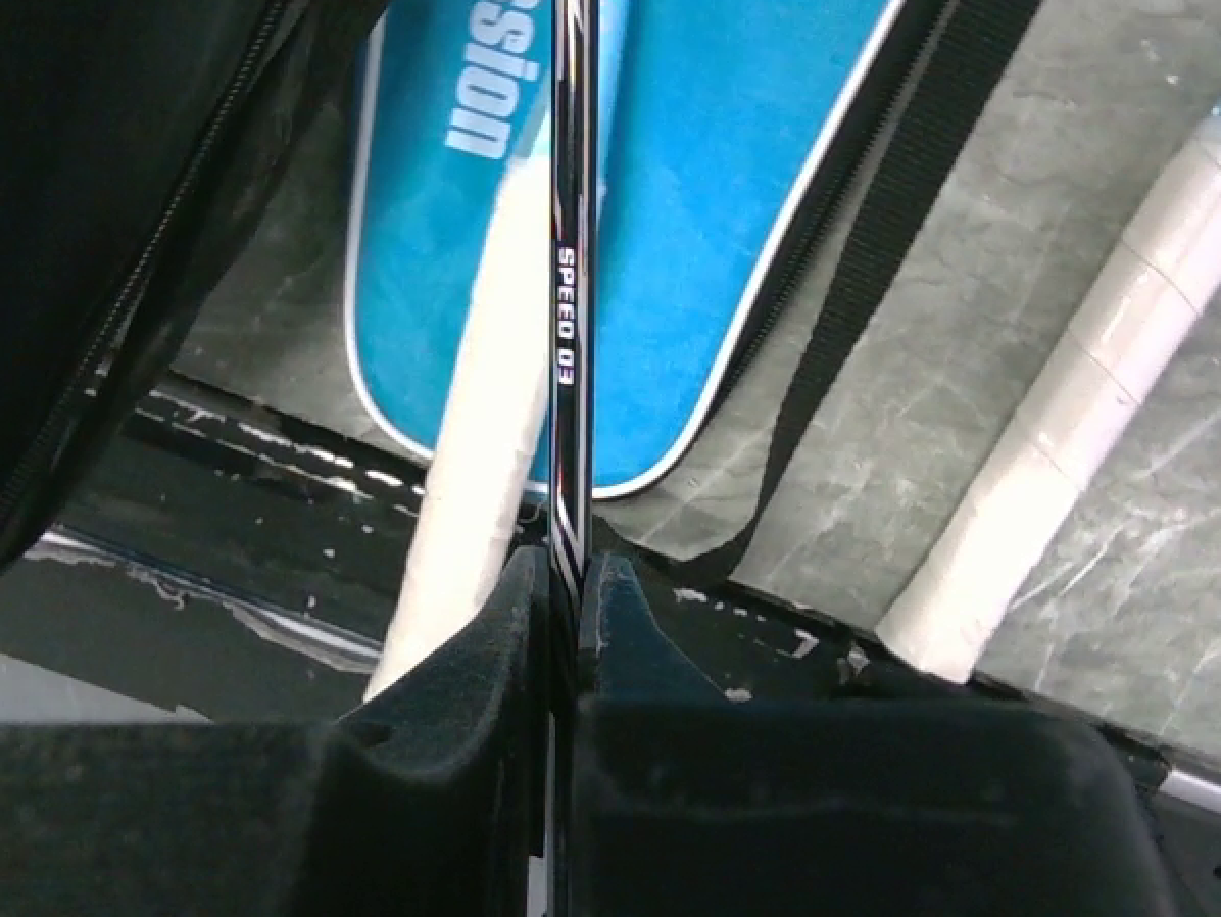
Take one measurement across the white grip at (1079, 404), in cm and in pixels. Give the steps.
True size ~ 2.5 cm
Endpoints: (1037, 377), (1121, 431)
Size in pixels = sqrt((1121 - 1037)**2 + (431 - 377)**2) = 100 px
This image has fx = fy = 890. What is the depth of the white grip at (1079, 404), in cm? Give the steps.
Depth = focal length * true size / size in pixels = 890 * 2.5 / 100 = 22.2 cm
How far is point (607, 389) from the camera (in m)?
0.241
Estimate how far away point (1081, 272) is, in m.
0.240
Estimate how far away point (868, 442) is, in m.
0.262
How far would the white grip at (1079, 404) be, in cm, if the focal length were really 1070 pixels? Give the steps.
Depth = focal length * true size / size in pixels = 1070 * 2.5 / 100 = 26.8 cm
